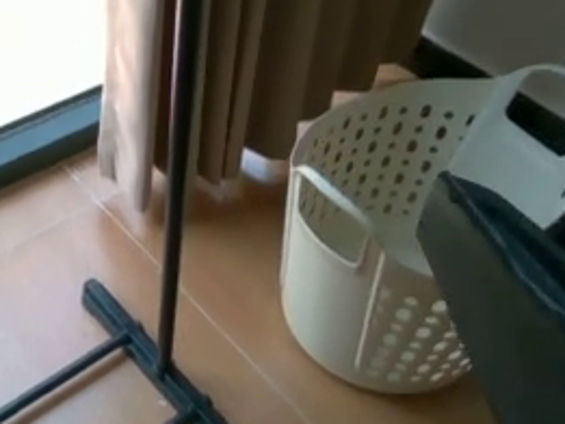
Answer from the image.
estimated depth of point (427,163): 1.27 metres
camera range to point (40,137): 1.34 metres
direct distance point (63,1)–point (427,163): 0.71 metres
